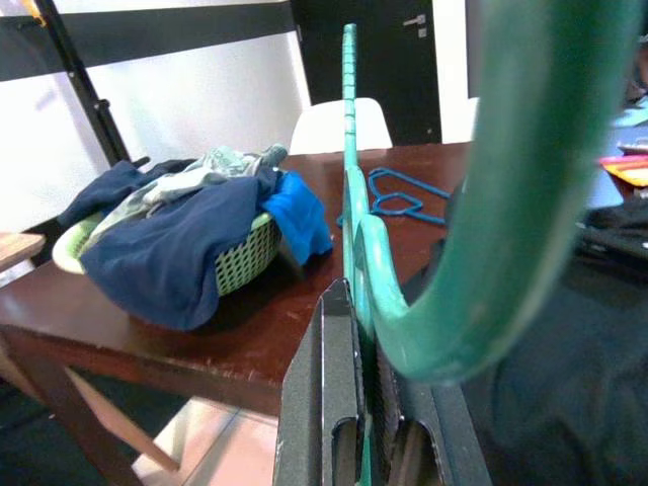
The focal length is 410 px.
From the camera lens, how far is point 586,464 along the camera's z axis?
0.222 meters

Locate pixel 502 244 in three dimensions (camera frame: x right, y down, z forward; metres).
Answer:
(0.020, 0.001, 0.045)

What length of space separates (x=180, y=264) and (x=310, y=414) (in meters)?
0.305

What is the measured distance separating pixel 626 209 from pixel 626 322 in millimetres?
187

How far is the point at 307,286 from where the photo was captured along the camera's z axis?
0.446 m

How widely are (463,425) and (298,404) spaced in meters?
0.027

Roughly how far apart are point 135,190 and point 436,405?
523 mm

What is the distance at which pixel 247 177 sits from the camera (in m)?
0.403

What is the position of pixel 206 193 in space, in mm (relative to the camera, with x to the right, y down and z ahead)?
(-115, -39, 403)

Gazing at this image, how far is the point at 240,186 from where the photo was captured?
1.281 feet

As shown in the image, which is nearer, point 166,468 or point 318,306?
point 318,306

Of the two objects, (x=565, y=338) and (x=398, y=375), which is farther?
(x=565, y=338)

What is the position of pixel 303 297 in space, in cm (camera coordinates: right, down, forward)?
(-2.0, 6.7, 42.8)

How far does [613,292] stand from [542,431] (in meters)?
0.151

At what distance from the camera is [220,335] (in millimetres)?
395

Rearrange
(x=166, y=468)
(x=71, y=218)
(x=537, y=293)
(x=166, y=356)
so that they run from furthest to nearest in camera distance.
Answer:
(x=166, y=468) > (x=71, y=218) > (x=166, y=356) > (x=537, y=293)

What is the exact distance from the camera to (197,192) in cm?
42.6

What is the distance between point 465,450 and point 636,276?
0.359 metres

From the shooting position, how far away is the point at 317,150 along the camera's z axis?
3.584ft

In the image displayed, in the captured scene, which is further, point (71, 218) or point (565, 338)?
point (71, 218)

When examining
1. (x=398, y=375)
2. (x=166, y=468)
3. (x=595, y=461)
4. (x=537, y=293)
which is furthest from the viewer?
(x=166, y=468)

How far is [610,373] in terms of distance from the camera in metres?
0.263

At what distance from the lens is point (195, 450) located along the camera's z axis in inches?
45.09
